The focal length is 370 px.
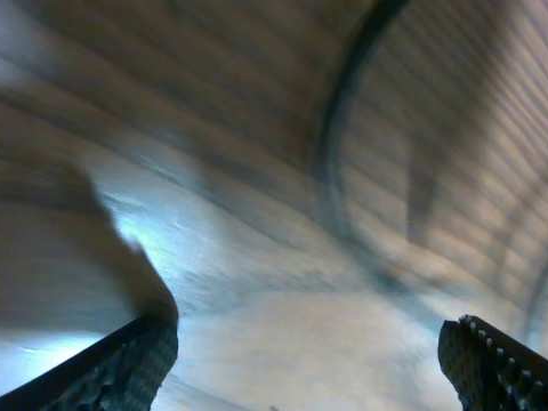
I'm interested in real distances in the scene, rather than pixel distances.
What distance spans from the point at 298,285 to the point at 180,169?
0.166 feet

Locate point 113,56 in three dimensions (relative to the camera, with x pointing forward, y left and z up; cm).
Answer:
(6.9, 2.8, 2.7)

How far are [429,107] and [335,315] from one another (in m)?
0.07

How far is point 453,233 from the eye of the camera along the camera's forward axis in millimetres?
123

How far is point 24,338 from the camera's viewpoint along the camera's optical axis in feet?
0.29

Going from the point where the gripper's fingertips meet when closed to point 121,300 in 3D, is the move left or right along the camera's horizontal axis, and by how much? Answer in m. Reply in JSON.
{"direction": "left", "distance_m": 0.045}

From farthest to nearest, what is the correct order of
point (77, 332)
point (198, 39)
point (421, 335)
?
point (421, 335) → point (77, 332) → point (198, 39)

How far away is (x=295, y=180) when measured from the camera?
3.67 inches

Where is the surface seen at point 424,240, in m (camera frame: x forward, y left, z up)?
(0.120, -0.050, -0.012)

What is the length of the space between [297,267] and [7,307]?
6.8cm

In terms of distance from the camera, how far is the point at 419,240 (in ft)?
0.39

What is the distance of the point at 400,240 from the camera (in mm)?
116

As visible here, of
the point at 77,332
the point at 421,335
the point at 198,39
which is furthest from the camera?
the point at 421,335

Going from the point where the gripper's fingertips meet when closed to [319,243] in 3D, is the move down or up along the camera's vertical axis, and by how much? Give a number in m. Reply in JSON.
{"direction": "up", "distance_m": 0.023}

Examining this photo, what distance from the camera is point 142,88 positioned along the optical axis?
73mm

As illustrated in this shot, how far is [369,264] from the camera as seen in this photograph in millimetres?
116

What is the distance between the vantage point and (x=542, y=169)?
0.407 feet

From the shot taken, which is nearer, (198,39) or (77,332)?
(198,39)

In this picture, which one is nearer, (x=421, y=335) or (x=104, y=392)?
(x=104, y=392)

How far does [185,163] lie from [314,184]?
33 mm

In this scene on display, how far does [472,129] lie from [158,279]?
0.10m

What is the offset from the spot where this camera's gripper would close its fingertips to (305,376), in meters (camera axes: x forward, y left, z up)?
(0.038, -0.004, -0.028)

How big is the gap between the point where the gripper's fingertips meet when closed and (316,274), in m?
0.02

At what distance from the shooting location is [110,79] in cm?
7.0

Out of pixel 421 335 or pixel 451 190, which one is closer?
pixel 451 190

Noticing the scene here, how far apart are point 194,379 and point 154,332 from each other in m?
0.03

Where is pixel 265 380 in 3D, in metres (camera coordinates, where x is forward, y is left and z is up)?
(0.126, 0.003, -0.060)
